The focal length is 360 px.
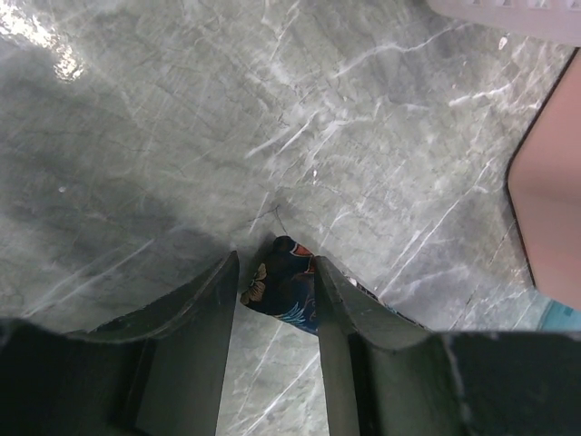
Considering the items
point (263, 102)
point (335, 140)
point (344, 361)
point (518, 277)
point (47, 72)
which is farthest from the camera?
point (518, 277)

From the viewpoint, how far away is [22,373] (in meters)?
0.036

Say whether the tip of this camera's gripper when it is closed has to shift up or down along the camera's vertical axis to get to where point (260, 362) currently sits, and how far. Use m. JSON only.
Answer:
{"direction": "down", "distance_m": 0.058}

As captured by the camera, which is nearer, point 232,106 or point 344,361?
point 344,361

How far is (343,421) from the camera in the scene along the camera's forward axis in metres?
0.078

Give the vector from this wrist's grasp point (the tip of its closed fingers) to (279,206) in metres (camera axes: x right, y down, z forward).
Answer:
(0.001, -0.024, 0.014)

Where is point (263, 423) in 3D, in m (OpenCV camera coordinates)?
(-0.015, 0.117, 0.204)

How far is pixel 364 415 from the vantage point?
64mm

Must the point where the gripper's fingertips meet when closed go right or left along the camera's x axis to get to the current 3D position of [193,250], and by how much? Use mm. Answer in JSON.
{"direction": "left", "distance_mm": 33}

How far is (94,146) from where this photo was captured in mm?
111

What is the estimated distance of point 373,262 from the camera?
0.733 feet

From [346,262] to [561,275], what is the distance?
0.322 m

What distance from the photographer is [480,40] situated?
22.4 centimetres

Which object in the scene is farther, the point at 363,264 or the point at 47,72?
the point at 363,264

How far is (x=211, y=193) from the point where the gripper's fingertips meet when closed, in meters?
0.038

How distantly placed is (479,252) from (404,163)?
0.167 metres

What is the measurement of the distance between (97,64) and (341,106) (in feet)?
0.343

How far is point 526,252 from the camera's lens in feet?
1.324

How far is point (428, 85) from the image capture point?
8.07 inches

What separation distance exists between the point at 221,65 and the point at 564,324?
696 mm

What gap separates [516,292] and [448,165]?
0.277m

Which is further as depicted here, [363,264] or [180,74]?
[363,264]

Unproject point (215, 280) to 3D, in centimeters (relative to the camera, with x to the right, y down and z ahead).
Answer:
(-2.3, 1.9, 11.2)

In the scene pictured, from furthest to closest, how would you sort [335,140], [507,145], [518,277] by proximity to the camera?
1. [518,277]
2. [507,145]
3. [335,140]

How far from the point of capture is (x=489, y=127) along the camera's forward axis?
0.874 ft

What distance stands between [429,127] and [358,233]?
0.081 m

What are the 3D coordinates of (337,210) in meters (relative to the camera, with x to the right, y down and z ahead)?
(0.025, -0.005, 0.188)
